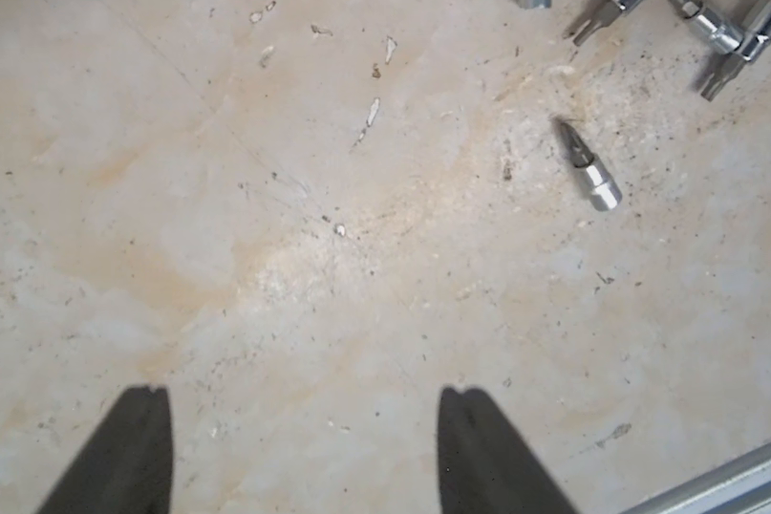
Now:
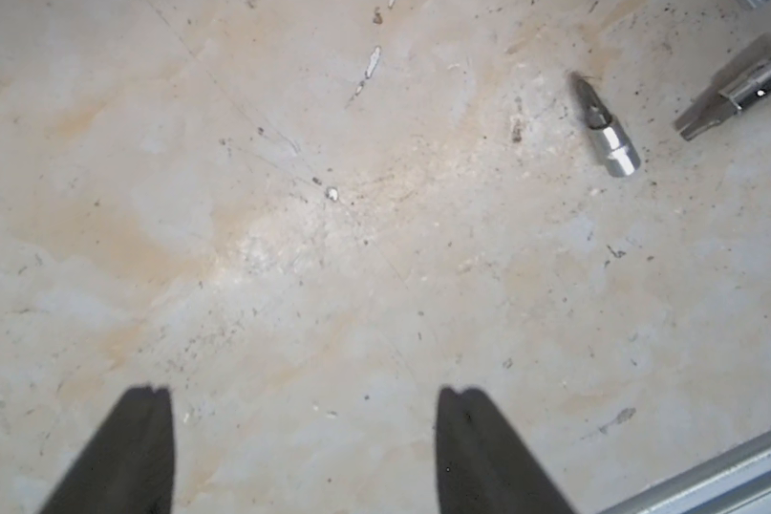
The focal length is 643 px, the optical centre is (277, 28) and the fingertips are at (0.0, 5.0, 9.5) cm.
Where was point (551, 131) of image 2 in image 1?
[539, 169]
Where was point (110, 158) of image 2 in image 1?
[142, 202]
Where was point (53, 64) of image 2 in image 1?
[92, 122]
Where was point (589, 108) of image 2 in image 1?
[573, 148]
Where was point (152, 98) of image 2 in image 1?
[178, 149]
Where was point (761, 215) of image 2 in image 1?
[743, 243]
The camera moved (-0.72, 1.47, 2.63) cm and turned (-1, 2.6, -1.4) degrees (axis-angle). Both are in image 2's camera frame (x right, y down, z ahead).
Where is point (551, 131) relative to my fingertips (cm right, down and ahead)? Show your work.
In image 1: (539, 169)
Lens distortion: small
Without the rotation = (539, 169) rotated by (1, -2.6, 1.4) degrees = (501, 161)
Shift in x = 501 - 551 = -50 px
Pixels from centre = 501 - 277 = 224 px
Depth = (focal length * move right - pixels from centre * move ahead) / shift = (643 * (-0.72) - 224 * 2.63) / (-50) = (-462.96 - 589.12) / (-50) = -1052.08 / (-50) = 21.0 cm
Right of the camera ~ 8.9 cm
Down from the camera ~ 3.1 cm
From the fingertips = (right, down, depth) - fingertips = (8.9, 3.1, 21.0) - (0.0, 5.0, 9.5) = (8.9, -1.9, 11.5) cm
Between the fingers? no
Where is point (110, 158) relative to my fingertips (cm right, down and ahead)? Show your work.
In image 1: (142, 202)
Lens distortion: small, but non-square pixels can throw off triangulation
Estimated depth ~ 20.0 cm
Right of the camera ~ -5.2 cm
Down from the camera ~ 3.8 cm
From the fingertips = (right, down, depth) - fingertips = (-5.2, 3.8, 20.0) - (0.0, 5.0, 9.5) = (-5.2, -1.2, 10.5) cm
Between the fingers? no
